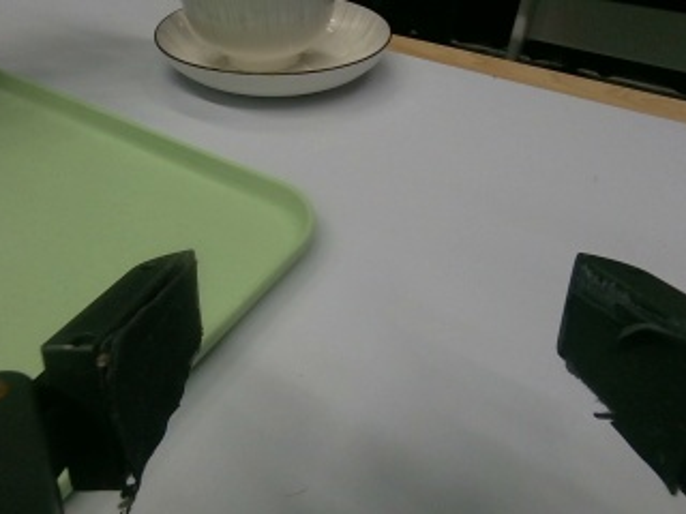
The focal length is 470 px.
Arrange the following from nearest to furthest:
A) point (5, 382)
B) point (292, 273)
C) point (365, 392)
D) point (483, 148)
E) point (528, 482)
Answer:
point (5, 382) → point (528, 482) → point (365, 392) → point (292, 273) → point (483, 148)

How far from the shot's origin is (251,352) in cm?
18.5

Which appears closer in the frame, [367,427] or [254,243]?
[367,427]

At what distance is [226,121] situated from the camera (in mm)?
316

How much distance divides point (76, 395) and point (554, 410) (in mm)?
163

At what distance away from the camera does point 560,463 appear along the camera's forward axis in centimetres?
15.8

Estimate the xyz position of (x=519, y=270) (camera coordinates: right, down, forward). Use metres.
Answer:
(0.084, 0.007, 0.223)

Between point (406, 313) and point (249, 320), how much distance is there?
6.7 centimetres

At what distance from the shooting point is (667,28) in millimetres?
1385

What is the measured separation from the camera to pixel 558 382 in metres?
0.180

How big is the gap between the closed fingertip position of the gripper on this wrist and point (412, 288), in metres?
0.103

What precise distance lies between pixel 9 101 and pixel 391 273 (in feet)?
0.970

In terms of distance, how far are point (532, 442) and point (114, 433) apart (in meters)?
0.145

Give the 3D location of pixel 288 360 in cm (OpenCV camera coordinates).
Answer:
(-2.2, 4.1, 18.2)

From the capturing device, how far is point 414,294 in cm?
21.0

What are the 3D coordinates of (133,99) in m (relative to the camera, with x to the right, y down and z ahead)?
(-0.152, -0.115, 0.334)

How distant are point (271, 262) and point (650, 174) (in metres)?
0.238

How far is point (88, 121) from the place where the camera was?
0.294m

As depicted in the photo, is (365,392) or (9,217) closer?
(365,392)

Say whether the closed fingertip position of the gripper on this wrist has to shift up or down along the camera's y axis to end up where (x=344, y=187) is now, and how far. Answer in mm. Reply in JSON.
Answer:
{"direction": "up", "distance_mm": 46}

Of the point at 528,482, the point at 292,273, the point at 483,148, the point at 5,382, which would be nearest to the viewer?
the point at 5,382

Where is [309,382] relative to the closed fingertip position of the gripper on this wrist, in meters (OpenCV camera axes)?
(-0.019, 0.041, 0.064)

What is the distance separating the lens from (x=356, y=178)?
27.2cm

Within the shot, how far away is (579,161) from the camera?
294mm

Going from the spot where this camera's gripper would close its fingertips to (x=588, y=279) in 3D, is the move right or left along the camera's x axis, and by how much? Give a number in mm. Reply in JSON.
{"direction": "right", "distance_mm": 37}

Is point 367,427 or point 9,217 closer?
point 367,427
